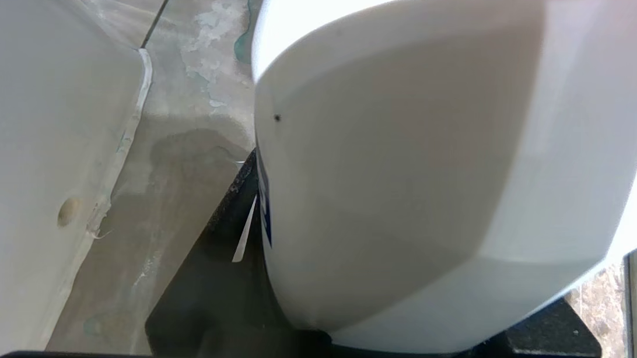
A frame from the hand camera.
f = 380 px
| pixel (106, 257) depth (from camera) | 248 millimeters. |
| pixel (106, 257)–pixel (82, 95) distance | 104 millimeters. |
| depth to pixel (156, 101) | 283 millimeters. |
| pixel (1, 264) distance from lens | 193 millimeters. |
